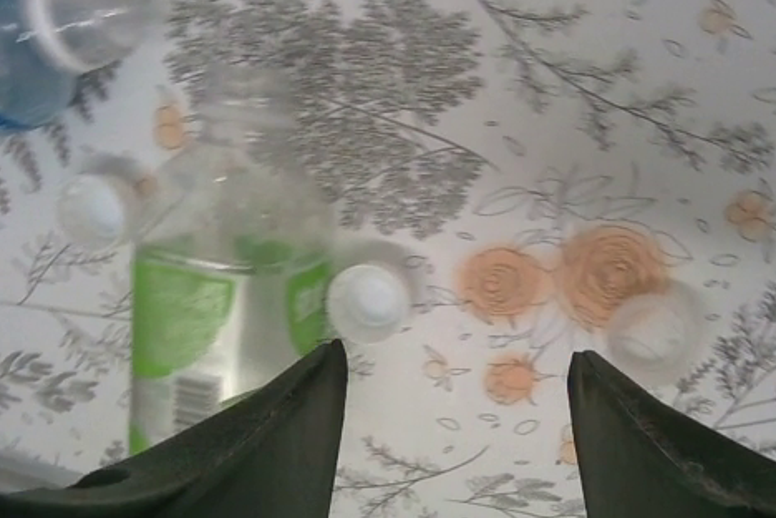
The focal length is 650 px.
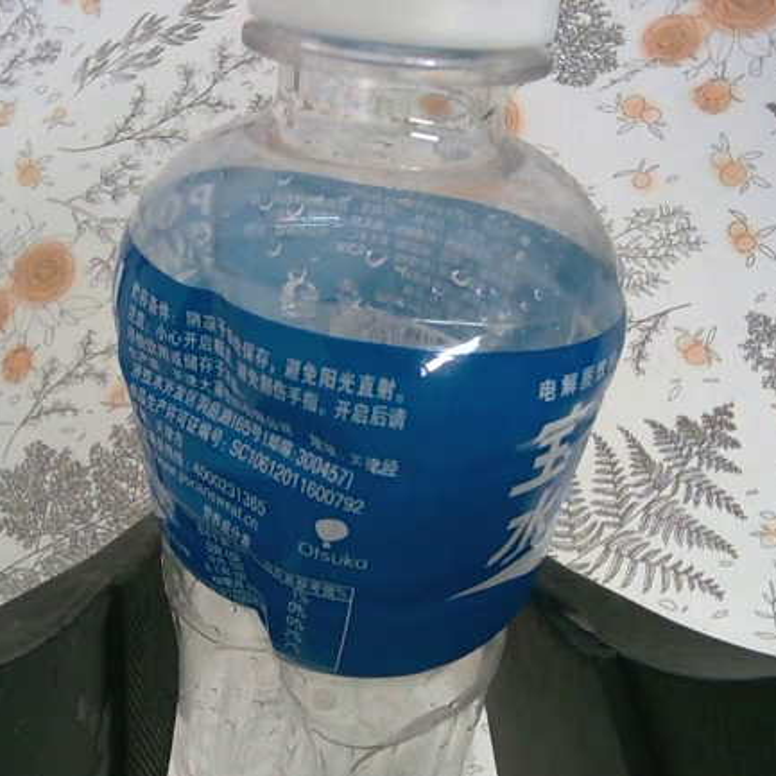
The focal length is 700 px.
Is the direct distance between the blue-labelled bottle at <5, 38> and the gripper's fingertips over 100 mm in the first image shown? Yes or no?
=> yes
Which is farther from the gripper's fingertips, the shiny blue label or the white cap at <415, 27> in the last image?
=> white cap
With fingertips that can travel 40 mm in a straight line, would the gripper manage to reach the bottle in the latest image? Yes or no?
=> no
